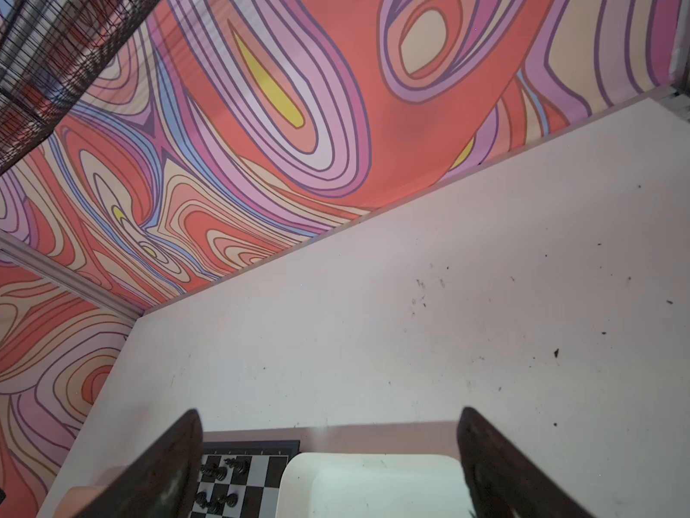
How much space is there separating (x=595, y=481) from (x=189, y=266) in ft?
2.432

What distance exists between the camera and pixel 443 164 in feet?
1.546

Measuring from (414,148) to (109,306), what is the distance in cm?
88.7

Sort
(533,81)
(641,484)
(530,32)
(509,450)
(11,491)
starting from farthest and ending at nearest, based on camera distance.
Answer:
(11,491) > (533,81) > (530,32) > (641,484) > (509,450)

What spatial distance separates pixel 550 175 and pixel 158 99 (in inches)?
21.77

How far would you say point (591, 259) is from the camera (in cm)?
30.0

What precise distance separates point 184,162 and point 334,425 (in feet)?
1.516

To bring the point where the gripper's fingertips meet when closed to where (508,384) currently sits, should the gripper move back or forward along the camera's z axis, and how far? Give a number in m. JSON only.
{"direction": "forward", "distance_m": 0.181}

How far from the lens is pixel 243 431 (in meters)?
0.392

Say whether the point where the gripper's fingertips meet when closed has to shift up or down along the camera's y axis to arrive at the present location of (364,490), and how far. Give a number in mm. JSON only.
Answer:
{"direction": "down", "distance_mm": 157}

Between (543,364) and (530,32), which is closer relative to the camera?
(543,364)

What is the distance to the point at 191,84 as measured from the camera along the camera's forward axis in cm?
40.7

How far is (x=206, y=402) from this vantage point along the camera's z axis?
0.462 meters

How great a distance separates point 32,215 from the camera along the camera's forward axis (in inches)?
23.56

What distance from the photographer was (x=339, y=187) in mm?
512

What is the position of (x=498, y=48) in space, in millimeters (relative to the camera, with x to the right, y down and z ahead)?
(185, -239, 363)

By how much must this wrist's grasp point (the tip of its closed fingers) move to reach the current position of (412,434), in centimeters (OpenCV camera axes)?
(7.2, 11.0, 19.5)

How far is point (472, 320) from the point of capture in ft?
1.061

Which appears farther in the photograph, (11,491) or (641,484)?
(11,491)

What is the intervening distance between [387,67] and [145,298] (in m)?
0.820

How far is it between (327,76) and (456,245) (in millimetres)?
274

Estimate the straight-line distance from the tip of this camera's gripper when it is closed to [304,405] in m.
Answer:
0.304

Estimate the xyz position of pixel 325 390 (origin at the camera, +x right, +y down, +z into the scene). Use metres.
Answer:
(-0.025, 0.155, 0.364)

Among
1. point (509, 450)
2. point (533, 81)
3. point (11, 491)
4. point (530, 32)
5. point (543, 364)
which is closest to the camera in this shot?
point (509, 450)

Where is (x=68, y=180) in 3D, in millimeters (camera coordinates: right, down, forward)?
(-540, -143, 531)

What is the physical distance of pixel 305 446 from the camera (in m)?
0.336

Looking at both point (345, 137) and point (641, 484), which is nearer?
point (641, 484)
